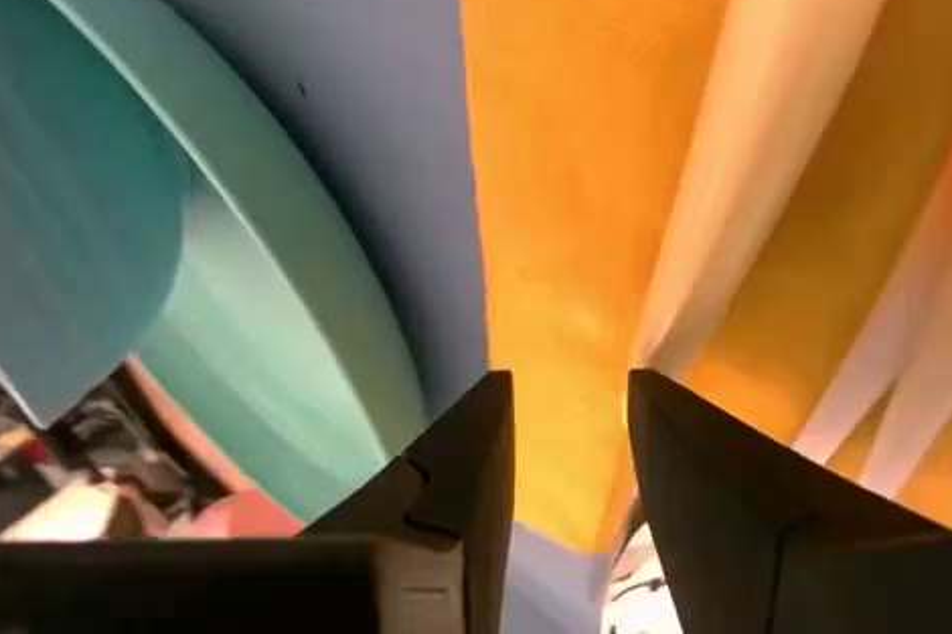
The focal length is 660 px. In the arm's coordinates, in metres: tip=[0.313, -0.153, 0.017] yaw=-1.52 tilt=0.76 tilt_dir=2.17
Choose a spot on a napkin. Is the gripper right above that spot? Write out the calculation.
Napkin: at (558, 169)
Where the gripper would land: (631, 318)
Offset right in the picture ~ -0.019 m
Offset up in the picture ~ 0.025 m
Picture right, in the arm's axes = (cos(yaw), sin(yaw)) = (cos(-1.52), sin(-1.52)) = (0.051, -0.999)
Picture up, in the arm's axes = (-sin(yaw), cos(yaw)) = (0.999, 0.051)
Move = offset right * picture right + offset up * picture up = -0.019 * (0.051, -0.999) + 0.025 * (0.999, 0.051) = (0.024, 0.020) m
Goal = tip + move = (0.313, -0.153) + (0.024, 0.020) = (0.337, -0.133) m
Length of the move = sqrt(0.024**2 + 0.020**2) = 0.031 m
Lined up (within 0.02 m)? 0.031 >= 0.02, so no
